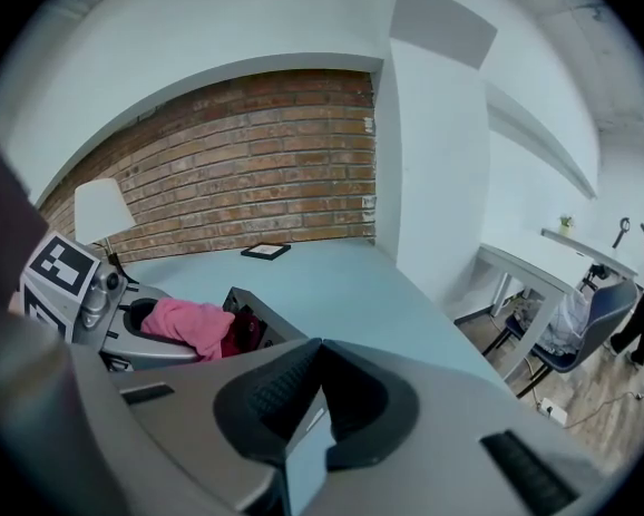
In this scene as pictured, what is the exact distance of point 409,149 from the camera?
400mm

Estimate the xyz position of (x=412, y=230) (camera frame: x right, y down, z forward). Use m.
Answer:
(0.292, -0.089, 0.495)

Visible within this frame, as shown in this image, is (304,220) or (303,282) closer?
(303,282)

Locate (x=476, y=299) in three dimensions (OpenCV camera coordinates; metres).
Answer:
(1.090, 0.301, 0.920)

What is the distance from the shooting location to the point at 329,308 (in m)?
0.32

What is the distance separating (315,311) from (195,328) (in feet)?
0.69

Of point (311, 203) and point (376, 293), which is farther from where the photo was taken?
point (311, 203)

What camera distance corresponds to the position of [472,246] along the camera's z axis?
53.2 cm

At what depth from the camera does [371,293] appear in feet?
1.13

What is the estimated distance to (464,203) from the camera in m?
0.46

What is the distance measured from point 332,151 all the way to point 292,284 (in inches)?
19.35

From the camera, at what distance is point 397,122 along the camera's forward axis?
15.09 inches

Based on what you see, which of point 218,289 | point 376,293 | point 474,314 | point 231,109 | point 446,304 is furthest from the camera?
point 474,314

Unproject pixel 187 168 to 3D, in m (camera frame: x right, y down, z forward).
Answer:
(-0.530, -0.346, 0.511)

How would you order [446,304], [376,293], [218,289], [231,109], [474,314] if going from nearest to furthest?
[376,293] → [218,289] → [231,109] → [446,304] → [474,314]

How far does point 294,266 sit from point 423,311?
0.34 m

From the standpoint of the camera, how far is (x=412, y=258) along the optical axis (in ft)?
1.75

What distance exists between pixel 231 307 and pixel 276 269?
0.30 metres

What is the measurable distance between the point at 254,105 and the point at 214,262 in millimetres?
586

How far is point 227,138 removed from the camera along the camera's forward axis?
49.1cm

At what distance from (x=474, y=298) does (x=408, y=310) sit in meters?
1.10

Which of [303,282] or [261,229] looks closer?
[303,282]

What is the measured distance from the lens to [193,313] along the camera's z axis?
0.456ft
